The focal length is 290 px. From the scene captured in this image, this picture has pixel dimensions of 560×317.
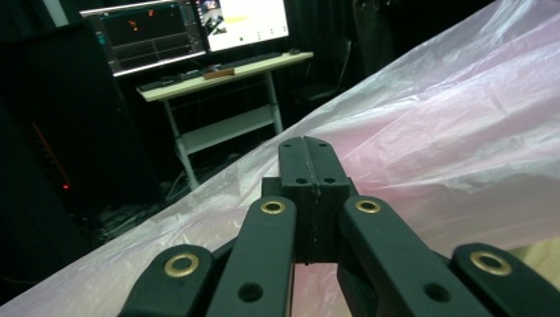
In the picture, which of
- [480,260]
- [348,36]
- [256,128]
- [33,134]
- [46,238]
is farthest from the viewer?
[256,128]

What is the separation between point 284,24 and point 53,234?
184.9 centimetres

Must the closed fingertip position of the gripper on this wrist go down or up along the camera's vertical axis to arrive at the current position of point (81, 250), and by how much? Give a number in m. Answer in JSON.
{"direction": "down", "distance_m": 0.416}

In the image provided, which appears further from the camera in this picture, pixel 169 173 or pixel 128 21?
pixel 169 173

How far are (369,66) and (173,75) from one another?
1.171 m

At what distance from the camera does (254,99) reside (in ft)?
7.198

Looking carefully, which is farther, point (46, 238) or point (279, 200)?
point (46, 238)

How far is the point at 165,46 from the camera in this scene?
173.6 cm

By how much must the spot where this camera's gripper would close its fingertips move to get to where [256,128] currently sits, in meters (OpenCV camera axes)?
(-0.199, -0.256, 2.272)

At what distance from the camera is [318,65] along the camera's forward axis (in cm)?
228.3

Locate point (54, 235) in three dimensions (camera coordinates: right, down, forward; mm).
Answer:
(-968, 332, 1224)

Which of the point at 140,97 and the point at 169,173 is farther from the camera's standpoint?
the point at 169,173

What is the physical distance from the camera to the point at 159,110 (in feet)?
5.953

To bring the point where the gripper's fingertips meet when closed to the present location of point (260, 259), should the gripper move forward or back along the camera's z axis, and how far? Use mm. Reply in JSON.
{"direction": "back", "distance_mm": 55}

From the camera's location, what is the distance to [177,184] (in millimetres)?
2036

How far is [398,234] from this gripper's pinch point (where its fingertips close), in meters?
0.052

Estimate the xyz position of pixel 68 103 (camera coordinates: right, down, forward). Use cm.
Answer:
(-110.0, -28.6, 147.8)

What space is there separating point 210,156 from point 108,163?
76.9 cm

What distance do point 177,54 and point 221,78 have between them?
0.476 meters

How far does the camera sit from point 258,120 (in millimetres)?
2155

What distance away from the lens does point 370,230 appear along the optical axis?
68 mm

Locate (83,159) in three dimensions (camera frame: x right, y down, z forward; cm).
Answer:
(-112.8, 0.2, 163.9)

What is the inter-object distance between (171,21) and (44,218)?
4.084ft

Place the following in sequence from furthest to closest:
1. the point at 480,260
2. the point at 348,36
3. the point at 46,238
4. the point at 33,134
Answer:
the point at 348,36 > the point at 33,134 > the point at 46,238 > the point at 480,260

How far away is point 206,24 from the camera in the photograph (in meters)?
1.810

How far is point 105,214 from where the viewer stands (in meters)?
1.874

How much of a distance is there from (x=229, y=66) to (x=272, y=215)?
5.934 feet
